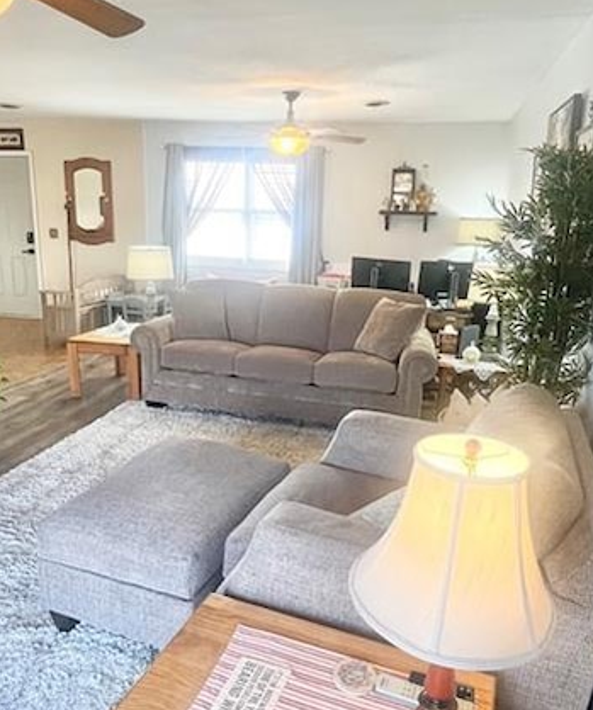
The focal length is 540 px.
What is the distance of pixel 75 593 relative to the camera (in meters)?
1.91

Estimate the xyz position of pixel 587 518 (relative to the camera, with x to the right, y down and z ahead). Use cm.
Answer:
(69, 38, 138)

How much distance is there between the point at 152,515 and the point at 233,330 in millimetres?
2490

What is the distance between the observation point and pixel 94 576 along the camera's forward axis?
186 centimetres

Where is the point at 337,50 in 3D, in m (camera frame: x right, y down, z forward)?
(0.24, -1.79, 2.92)

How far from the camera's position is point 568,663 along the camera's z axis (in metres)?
1.31

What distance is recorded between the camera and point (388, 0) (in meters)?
2.18

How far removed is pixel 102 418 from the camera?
384cm

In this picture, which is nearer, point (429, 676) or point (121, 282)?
point (429, 676)

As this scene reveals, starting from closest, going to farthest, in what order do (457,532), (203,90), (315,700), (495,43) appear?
(457,532) < (315,700) < (495,43) < (203,90)

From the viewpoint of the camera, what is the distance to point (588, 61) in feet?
7.75

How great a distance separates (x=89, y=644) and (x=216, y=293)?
275 cm

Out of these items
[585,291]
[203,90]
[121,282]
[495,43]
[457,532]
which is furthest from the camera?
[121,282]

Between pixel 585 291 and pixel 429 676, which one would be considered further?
pixel 585 291

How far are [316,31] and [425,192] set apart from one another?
3354mm

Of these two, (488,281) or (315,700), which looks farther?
(488,281)

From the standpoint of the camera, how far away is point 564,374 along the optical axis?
2.20 meters

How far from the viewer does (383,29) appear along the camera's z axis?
256cm

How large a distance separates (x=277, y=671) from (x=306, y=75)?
3.48m

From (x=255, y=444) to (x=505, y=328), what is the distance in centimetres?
187

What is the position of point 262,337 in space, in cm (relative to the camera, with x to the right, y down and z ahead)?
(-27, -17, 419)

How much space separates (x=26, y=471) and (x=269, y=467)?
5.34ft

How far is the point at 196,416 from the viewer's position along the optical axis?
394cm
